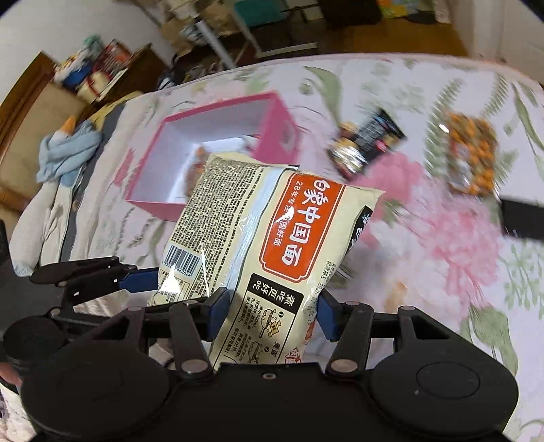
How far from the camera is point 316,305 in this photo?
0.12m

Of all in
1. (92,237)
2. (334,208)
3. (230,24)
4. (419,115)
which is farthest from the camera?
(230,24)

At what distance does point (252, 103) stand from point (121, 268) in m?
0.32

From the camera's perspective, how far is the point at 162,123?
475 millimetres

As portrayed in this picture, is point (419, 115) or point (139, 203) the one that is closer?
point (419, 115)

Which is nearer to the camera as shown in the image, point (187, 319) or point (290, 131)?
point (187, 319)

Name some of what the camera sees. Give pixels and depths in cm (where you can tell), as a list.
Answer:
- black cracker pack (367, 143): 33.2 cm
- black flat packet (524, 221)
- floral cloth (459, 238): 26.3 cm

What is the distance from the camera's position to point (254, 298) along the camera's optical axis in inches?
5.45

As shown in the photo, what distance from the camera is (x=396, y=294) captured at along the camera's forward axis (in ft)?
0.92

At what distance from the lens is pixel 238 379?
53 mm

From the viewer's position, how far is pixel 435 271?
0.27m

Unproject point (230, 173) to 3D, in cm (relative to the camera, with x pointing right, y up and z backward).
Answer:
(-2.7, 4.3, -16.9)

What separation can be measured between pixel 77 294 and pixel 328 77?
1.809ft

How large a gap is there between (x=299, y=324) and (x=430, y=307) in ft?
0.74

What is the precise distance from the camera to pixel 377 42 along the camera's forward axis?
0.99m

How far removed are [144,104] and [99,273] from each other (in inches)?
36.79

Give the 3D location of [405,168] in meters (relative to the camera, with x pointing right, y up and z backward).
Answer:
(0.199, 0.099, -0.324)

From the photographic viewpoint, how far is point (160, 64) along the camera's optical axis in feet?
3.76
